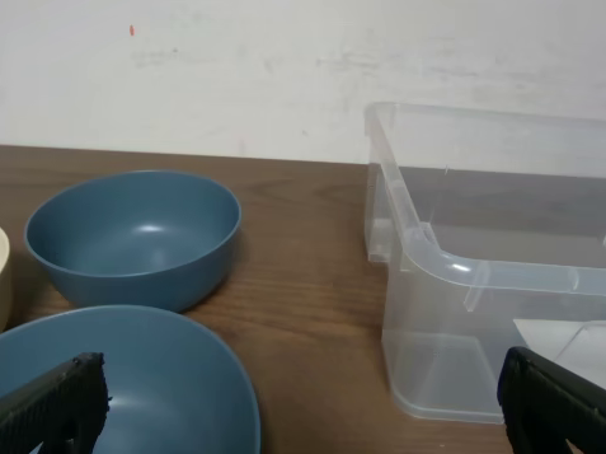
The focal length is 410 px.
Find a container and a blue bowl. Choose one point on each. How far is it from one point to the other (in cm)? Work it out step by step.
Container: at (534, 210), depth ≈ 45.8 cm
Blue bowl: at (130, 237), depth ≈ 40.1 cm
Offset in the image plane ≈ 42.8 cm
Depth offset = 45.8 − 40.1 = 5.7 cm
Distance = √(offset in the image plane² + depth offset²) = √(42.8² + 5.7²) = 43.2 cm
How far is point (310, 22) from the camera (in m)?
0.508
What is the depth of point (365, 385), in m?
0.285
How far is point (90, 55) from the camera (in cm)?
53.4
